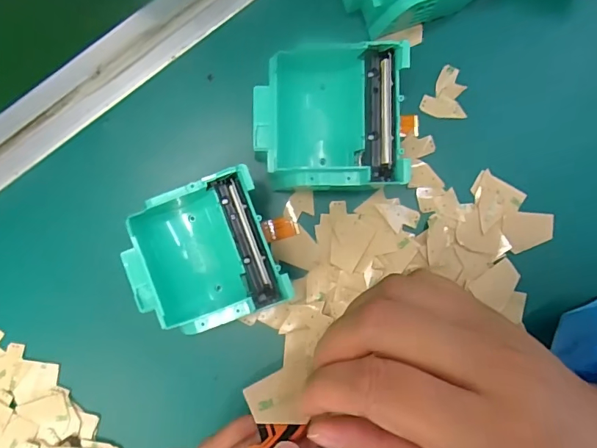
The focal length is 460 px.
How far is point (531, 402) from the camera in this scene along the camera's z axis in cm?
14.5

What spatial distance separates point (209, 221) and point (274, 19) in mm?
124

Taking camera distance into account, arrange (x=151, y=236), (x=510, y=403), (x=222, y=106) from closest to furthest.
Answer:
1. (x=510, y=403)
2. (x=151, y=236)
3. (x=222, y=106)

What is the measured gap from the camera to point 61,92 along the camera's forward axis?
10.74 inches

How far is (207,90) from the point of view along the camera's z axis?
27.0 centimetres

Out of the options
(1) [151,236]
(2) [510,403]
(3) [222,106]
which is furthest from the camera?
(3) [222,106]

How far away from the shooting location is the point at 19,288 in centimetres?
27.6

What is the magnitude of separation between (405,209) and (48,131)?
0.716ft

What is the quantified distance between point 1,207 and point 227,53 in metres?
0.163

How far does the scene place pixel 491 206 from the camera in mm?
263

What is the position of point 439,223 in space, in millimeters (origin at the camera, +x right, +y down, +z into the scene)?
(81, 0, 262)

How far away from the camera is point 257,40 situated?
0.876 feet

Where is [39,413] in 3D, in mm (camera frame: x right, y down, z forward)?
(-150, 110, 264)

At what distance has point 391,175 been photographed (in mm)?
233

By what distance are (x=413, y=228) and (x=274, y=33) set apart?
0.457ft

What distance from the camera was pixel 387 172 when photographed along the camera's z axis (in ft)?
0.764

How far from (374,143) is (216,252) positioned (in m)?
0.110

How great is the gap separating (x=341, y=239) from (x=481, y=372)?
124mm

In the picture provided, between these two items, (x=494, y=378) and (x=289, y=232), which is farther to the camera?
(x=289, y=232)

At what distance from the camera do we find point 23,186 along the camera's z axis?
0.899 ft

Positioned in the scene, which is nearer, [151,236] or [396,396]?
[396,396]

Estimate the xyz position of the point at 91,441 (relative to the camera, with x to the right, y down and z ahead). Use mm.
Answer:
(-120, 126, 264)

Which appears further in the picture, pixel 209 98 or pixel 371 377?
pixel 209 98
